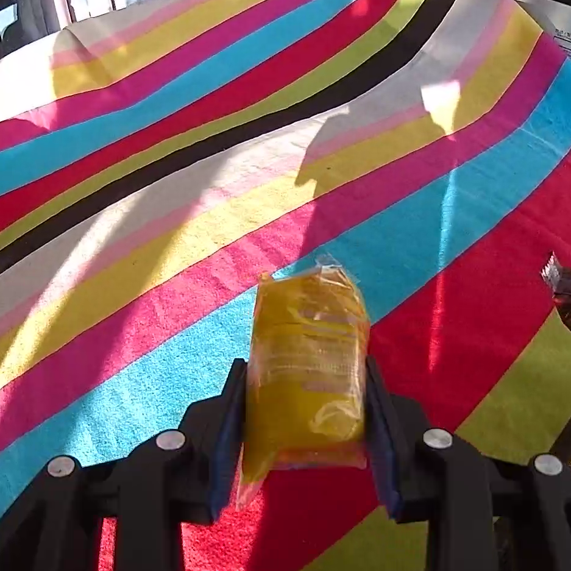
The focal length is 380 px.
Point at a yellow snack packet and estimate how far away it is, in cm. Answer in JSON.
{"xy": [306, 372], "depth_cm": 9.1}
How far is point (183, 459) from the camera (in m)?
0.073
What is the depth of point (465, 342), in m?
0.176
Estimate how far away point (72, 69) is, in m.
0.367
